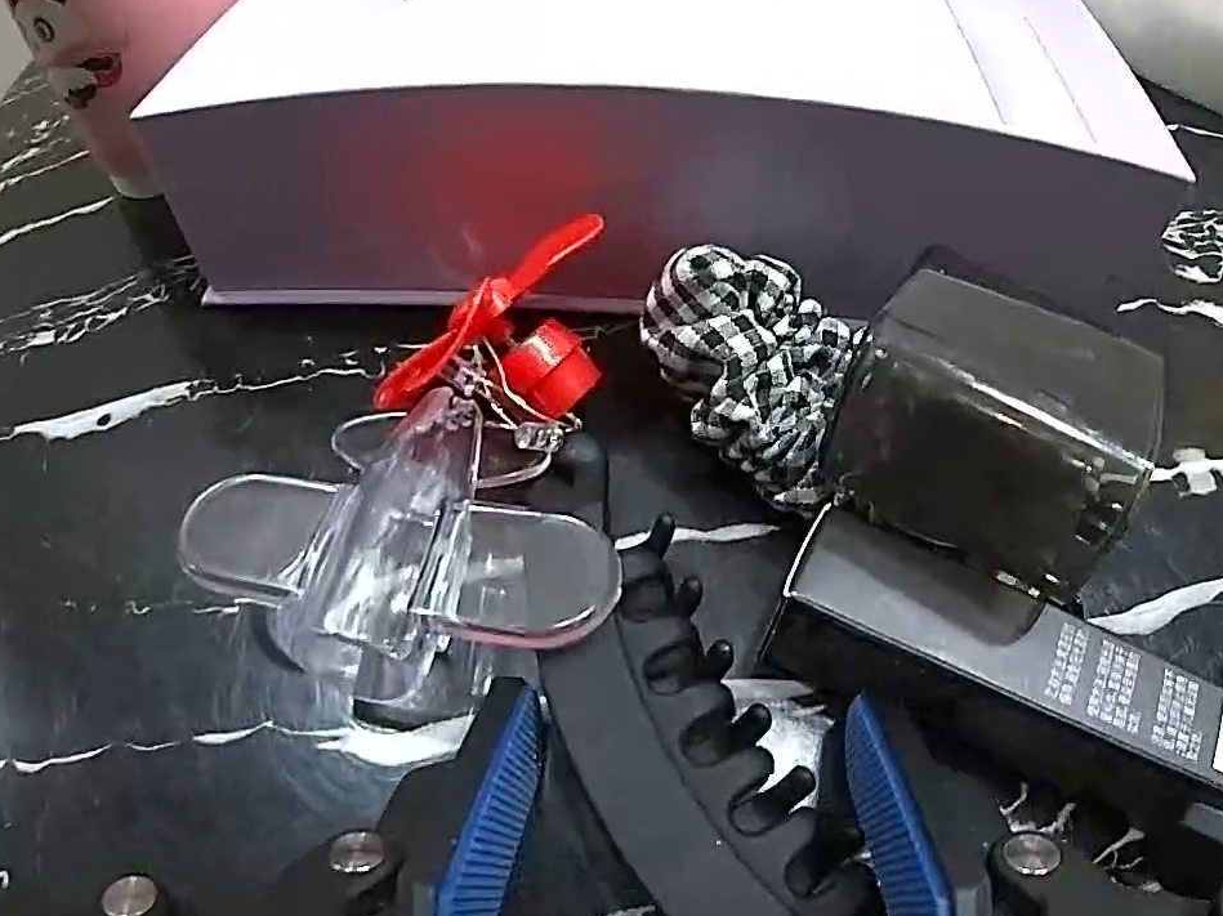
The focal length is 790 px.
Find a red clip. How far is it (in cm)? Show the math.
Position in the image: (549, 372)
Opposite edges: (469, 293), (577, 401)
Size in pixels = √((577 − 469)² + (401 − 293)²) = 153 px
True size ≈ 2.8 cm
Distance from the camera = focal length × true size ÷ size in pixels = 790 × 2.8 ÷ 153 = 14.5 cm
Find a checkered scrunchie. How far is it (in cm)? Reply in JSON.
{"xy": [736, 336], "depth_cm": 13.3}
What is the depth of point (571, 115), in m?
0.128
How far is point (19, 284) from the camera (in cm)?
17.7
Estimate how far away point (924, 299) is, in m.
0.108
